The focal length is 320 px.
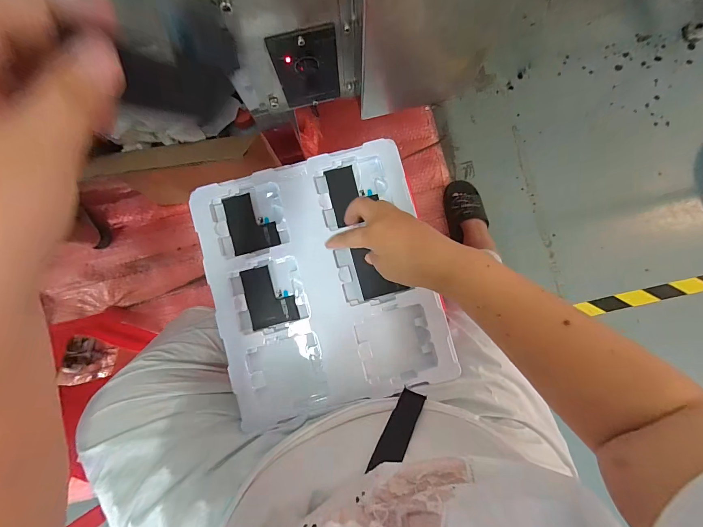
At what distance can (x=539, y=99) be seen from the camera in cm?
97.9

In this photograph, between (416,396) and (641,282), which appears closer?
(416,396)

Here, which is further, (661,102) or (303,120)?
(661,102)

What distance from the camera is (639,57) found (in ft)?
3.244

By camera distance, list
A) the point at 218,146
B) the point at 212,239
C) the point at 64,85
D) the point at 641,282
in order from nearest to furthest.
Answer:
the point at 64,85, the point at 212,239, the point at 218,146, the point at 641,282

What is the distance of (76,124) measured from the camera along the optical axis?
0.449ft

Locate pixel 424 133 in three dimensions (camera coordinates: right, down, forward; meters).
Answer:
(0.212, -0.380, 0.949)

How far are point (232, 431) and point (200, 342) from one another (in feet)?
0.539

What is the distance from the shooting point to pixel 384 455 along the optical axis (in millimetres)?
267

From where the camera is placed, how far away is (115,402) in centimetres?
41.9

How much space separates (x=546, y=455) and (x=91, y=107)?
0.482m

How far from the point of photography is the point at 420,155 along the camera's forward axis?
956mm

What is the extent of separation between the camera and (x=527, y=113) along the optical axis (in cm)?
97.4

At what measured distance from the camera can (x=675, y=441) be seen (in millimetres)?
183

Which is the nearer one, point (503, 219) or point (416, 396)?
point (416, 396)

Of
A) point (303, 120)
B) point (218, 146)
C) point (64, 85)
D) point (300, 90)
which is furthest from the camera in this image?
point (303, 120)

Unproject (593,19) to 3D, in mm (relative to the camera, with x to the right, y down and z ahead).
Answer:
(744, -752, 998)

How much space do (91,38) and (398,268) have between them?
25.3 centimetres

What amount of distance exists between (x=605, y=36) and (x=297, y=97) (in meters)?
1.186

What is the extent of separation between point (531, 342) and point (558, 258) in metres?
0.824

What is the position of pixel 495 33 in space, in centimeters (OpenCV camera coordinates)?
(43.1, -69.0, 97.3)

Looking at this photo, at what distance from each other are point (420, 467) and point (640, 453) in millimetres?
130

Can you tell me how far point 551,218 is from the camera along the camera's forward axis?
3.074ft
